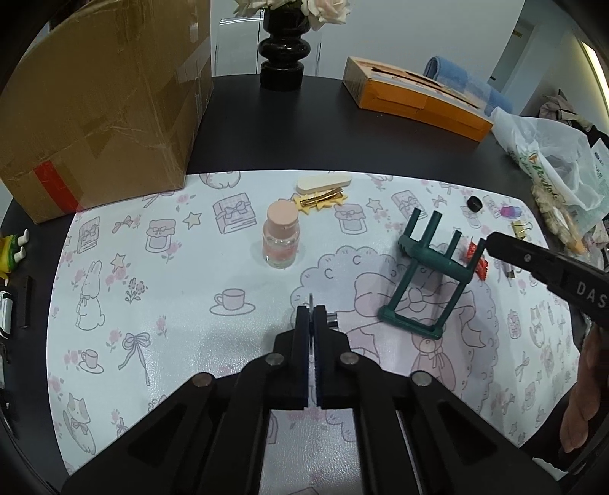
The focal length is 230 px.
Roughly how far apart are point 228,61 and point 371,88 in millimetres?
768

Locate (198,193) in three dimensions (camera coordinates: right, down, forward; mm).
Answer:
(-109, -56, 198)

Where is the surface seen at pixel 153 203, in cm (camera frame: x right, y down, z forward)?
(-15.4, -4.7, 18.4)

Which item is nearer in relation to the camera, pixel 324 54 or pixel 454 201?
pixel 454 201

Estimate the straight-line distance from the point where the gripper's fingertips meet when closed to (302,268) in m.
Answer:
0.056

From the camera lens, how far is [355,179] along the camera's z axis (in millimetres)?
238

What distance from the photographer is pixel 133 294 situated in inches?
5.67

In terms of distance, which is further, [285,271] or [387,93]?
[387,93]

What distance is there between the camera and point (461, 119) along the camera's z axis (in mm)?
344

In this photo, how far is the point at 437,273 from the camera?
202 millimetres

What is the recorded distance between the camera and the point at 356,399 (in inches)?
2.61

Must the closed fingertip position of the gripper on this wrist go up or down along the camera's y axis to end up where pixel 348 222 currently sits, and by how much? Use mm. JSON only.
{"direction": "up", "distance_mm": 62}

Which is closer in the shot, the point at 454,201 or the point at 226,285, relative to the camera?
the point at 226,285

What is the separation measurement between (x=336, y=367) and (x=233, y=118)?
31.0cm

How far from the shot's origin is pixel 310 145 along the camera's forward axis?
9.99 inches

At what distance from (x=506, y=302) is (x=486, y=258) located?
0.061 metres

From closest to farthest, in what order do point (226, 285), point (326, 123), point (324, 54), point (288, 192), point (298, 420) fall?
point (298, 420) → point (226, 285) → point (288, 192) → point (326, 123) → point (324, 54)

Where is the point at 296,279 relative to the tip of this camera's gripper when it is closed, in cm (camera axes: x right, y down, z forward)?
(-1.2, -1.4, 4.6)

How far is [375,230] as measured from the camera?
0.692 feet

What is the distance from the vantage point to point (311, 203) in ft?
0.686

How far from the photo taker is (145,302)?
0.473ft

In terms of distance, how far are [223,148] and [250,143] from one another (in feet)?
0.101

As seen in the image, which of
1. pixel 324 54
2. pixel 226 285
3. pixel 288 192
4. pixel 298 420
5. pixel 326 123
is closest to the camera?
pixel 298 420

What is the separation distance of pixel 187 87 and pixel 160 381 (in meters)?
0.262

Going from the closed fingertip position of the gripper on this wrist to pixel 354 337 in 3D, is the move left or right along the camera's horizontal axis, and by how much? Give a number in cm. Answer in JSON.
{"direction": "right", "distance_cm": 3.1}

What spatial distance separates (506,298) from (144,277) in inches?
14.66

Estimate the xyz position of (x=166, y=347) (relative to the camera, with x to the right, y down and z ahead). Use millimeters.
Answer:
(-106, 68, 133)
